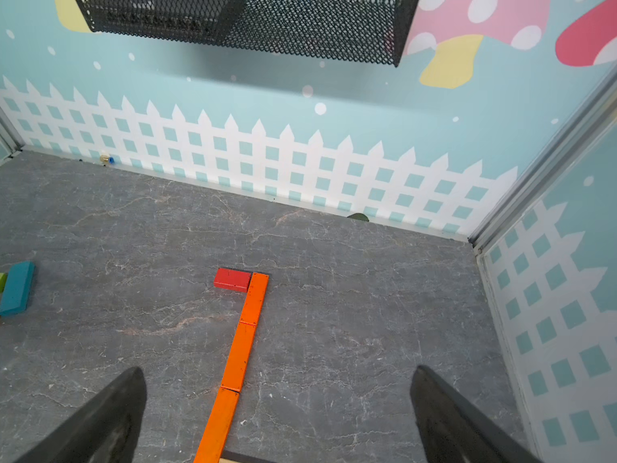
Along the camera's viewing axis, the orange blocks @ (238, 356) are 40.4 cm out.
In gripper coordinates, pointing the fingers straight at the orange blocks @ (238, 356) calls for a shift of 6.3 cm to the left and 24.5 cm down.
